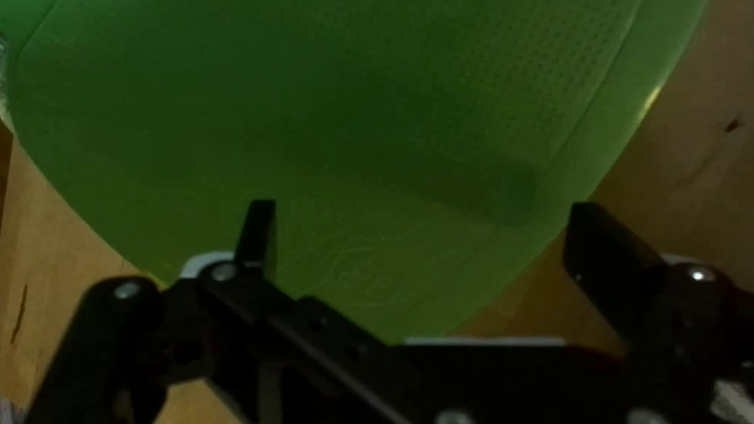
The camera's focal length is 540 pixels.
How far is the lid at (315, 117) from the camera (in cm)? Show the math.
True size: about 21.7 cm
Edge pixels: (1, 117), (641, 117)
Size in the image = 641 - 1 = 640 px
Distance = focal length * true size / size in the image = 540 * 21.7 / 640 = 18.3 cm
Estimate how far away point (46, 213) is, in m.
0.52
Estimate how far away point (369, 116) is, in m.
0.17
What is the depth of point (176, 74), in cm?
18.1
